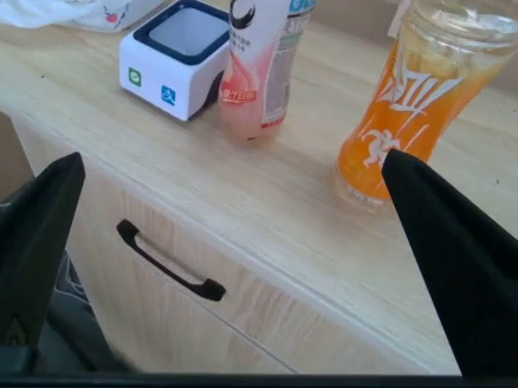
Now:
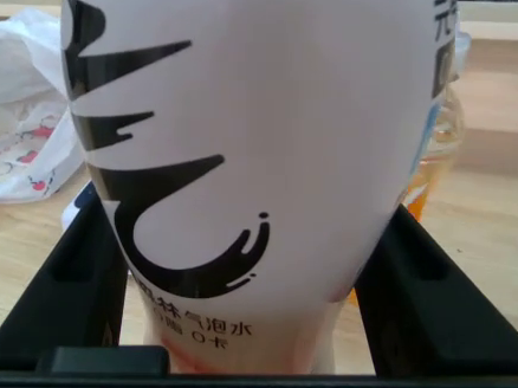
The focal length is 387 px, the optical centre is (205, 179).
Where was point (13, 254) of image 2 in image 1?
[77, 72]
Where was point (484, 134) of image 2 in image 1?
out of view
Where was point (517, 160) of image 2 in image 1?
out of view
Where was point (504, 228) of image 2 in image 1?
out of view
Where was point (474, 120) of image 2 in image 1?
out of view
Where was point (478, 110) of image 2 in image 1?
out of view
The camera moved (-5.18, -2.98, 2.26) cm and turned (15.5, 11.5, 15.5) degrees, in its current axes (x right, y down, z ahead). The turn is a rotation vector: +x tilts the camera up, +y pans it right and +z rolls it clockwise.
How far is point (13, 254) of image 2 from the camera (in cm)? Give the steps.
Same point in image 1: (77, 72)
Lens distortion: small
With the camera's turn undone = (77, 72) rotated by (-15.5, -11.5, -15.5) degrees = (-23, 225)
Disparity in x = -23 - 13 = -36 px
Pixels from centre = -23 - 205 = -228 px
Depth = (focal length * move right - pixels from centre * move ahead) / disparity = (387 * (-5.18) - (-228) * 2.26) / (-36) = (-2004.66 - (-515.28)) / (-36) = -1489.38 / (-36) = 41.4 cm
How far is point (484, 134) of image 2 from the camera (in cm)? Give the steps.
Same point in image 1: out of view, so can't triangulate
Depth: about 55.8 cm
